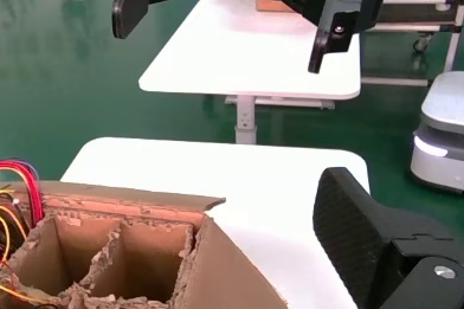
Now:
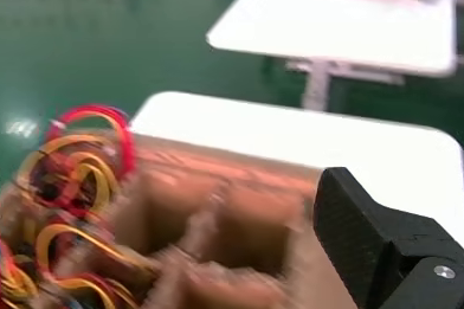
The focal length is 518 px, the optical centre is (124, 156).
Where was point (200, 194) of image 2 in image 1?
[103, 233]
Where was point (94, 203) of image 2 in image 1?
[5, 250]
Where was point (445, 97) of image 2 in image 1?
[373, 117]
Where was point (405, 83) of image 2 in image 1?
[335, 107]
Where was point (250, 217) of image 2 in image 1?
[149, 249]
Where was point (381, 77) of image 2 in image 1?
[314, 103]
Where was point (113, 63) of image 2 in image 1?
[60, 111]
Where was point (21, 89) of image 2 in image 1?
out of view
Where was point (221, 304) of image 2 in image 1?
out of view
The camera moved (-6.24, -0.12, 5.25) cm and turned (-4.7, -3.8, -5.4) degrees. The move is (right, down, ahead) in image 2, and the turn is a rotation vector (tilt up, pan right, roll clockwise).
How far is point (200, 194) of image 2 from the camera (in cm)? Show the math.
Same point in image 1: (103, 233)
Lens distortion: small
Without the rotation = (103, 233) rotated by (4.7, 3.8, 5.4) degrees = (132, 189)
Shift in x = 132 − 200 = -68 px
Pixels from centre = 132 − 124 = 8 px
Depth = (focal length × move right − pixels from centre × move ahead) / shift = (518 × (-6.24) − 8 × 5.25) / (-68) = (-3232.32 − 42) / (-68) = -3274.32 / (-68) = 48.2 cm
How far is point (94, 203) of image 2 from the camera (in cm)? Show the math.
Same point in image 1: (5, 250)
Lens distortion: small
Without the rotation = (5, 250) rotated by (4.7, 3.8, 5.4) degrees = (36, 196)
Shift in x = 36 − 94 = -58 px
Pixels from centre = 36 − 124 = -88 px
Depth = (focal length × move right − pixels from centre × move ahead) / shift = (518 × (-6.24) − (-88) × 5.25) / (-58) = (-3232.32 − (-462)) / (-58) = -2770.32 / (-58) = 47.8 cm
